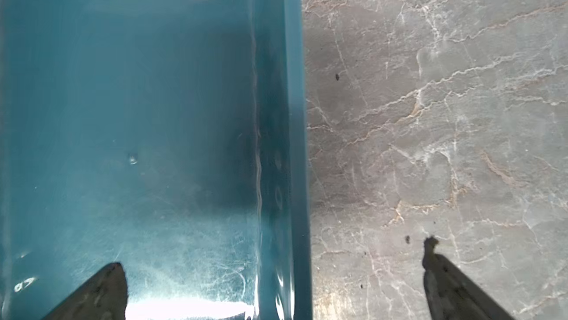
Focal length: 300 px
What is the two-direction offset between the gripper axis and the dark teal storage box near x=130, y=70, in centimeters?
left: 7.7 cm, up: 4.0 cm

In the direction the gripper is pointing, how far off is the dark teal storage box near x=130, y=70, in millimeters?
about 90 mm

